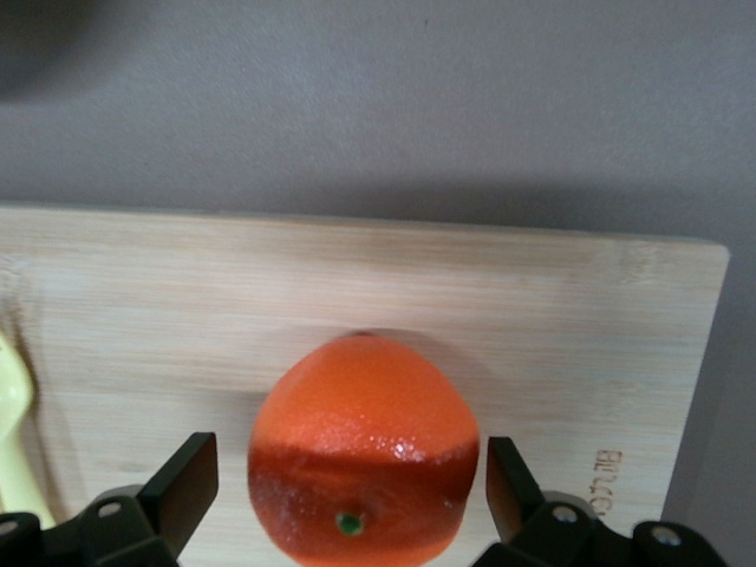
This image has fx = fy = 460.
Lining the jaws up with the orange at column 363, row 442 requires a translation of 0.2 inches right and 1.0 inches up.
